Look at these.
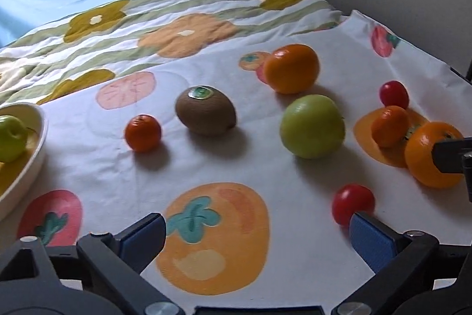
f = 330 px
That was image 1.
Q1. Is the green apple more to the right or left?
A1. right

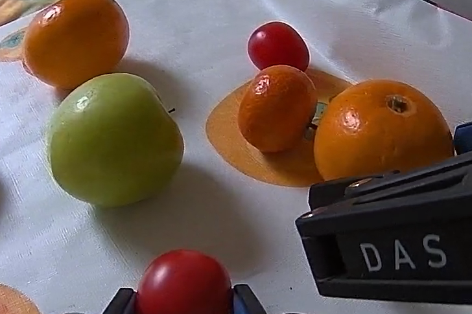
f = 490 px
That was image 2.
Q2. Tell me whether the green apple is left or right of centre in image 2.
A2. left

